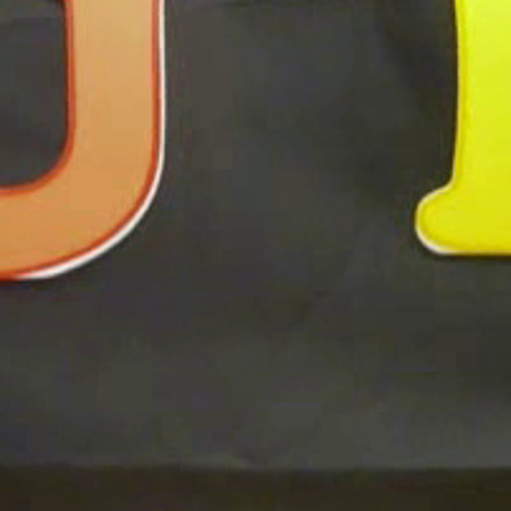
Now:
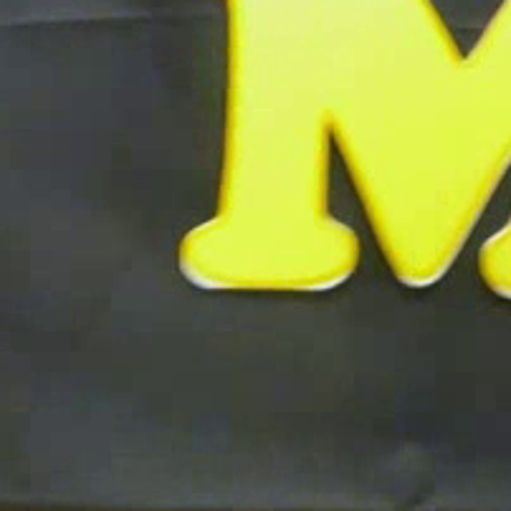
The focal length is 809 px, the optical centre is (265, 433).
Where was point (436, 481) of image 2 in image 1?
out of view
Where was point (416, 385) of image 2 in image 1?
out of view
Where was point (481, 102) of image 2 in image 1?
out of view
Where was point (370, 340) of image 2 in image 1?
out of view
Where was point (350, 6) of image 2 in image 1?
out of view
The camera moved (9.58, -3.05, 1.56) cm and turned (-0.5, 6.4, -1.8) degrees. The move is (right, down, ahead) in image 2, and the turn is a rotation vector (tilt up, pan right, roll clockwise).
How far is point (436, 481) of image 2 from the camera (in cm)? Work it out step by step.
In image 1: out of view, so can't triangulate
Depth by eye ≈ 55.8 cm
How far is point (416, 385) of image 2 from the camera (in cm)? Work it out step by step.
In image 1: out of view, so can't triangulate
Depth by eye ≈ 52.3 cm
